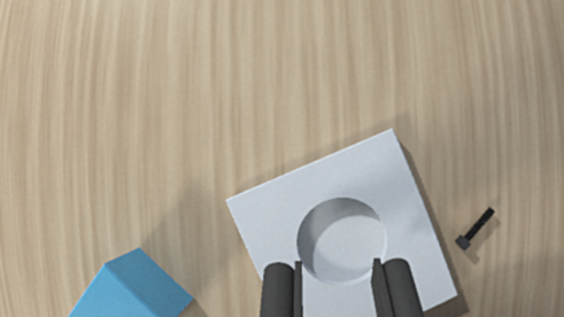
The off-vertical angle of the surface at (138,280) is 0°.
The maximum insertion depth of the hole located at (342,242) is 0.6 cm.
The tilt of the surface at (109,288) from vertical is 90°.
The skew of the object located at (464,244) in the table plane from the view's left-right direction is 46°.
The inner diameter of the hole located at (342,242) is 3.6 cm.
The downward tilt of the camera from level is 85°.
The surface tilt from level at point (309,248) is 0°.
